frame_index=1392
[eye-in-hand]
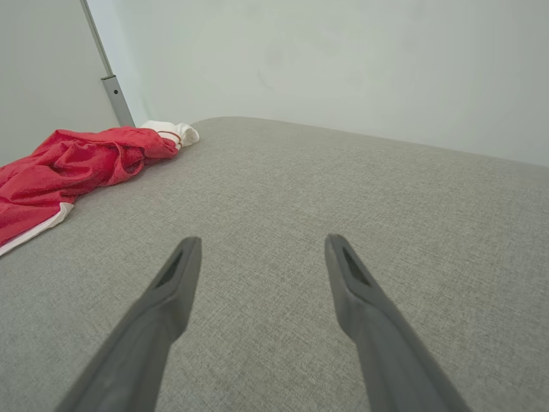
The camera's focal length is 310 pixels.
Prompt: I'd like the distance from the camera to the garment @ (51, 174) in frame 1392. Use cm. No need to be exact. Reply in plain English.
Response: The camera depth at the garment @ (51, 174) in frame 1392 is 31 centimetres.

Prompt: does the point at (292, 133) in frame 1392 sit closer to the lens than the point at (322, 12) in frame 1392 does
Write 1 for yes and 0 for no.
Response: 1

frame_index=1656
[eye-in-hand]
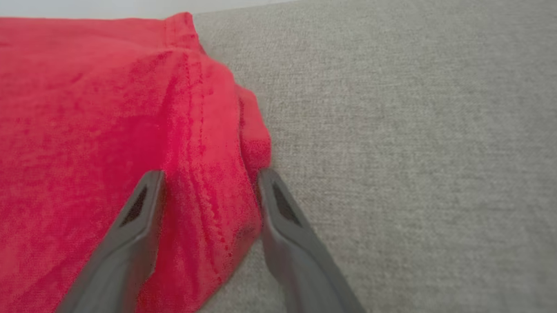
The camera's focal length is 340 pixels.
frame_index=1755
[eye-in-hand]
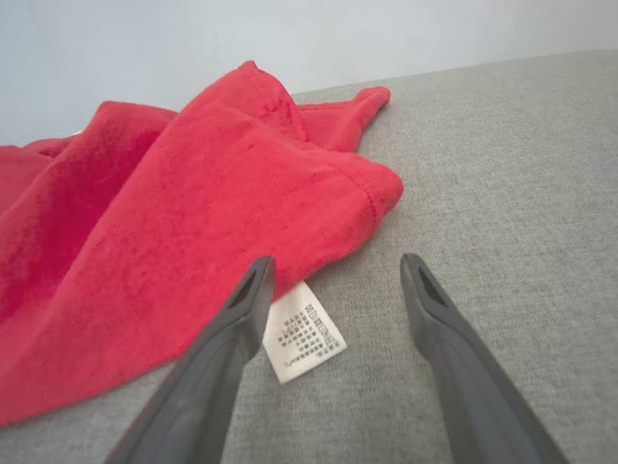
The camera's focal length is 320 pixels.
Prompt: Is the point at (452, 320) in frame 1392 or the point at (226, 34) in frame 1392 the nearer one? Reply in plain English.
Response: Between the point at (452, 320) in frame 1392 and the point at (226, 34) in frame 1392, the one closer to the camera is the point at (452, 320) in frame 1392.

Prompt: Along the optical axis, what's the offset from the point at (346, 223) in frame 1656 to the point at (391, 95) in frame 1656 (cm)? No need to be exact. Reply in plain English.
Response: Depth-wise, the point at (391, 95) in frame 1656 exceeds the point at (346, 223) in frame 1656 by 4 centimetres.

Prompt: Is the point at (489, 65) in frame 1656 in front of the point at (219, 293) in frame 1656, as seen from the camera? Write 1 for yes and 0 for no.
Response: 0

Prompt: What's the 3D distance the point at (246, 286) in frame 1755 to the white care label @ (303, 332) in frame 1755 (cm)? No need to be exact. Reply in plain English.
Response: The distance of the point at (246, 286) in frame 1755 from the white care label @ (303, 332) in frame 1755 is about 3 centimetres.

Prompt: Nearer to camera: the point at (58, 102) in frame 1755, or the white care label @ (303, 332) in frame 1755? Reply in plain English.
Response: Between the white care label @ (303, 332) in frame 1755 and the point at (58, 102) in frame 1755, the nearer to the camera turns out to be the white care label @ (303, 332) in frame 1755.

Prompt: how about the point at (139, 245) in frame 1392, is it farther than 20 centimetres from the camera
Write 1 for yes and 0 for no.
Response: 1

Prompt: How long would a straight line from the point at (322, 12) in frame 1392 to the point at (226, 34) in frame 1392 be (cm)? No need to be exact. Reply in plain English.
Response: Measured point to point, the point at (322, 12) in frame 1392 and the point at (226, 34) in frame 1392 are 24 centimetres apart.

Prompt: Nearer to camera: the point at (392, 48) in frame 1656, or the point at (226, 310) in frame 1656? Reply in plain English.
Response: The point at (392, 48) in frame 1656 and the point at (226, 310) in frame 1656 differ in depth, and the closer of them is the point at (226, 310) in frame 1656.

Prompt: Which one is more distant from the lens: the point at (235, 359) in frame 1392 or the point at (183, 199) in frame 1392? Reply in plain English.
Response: As for the point at (235, 359) in frame 1392 and the point at (183, 199) in frame 1392, the farther away is the point at (183, 199) in frame 1392.

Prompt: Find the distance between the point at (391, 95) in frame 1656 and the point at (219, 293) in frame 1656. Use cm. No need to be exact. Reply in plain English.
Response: The actual distance between the point at (391, 95) in frame 1656 and the point at (219, 293) in frame 1656 is close to 10 centimetres.

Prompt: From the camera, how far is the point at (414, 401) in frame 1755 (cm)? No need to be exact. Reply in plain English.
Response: The point at (414, 401) in frame 1755 sits 9 centimetres from the camera.

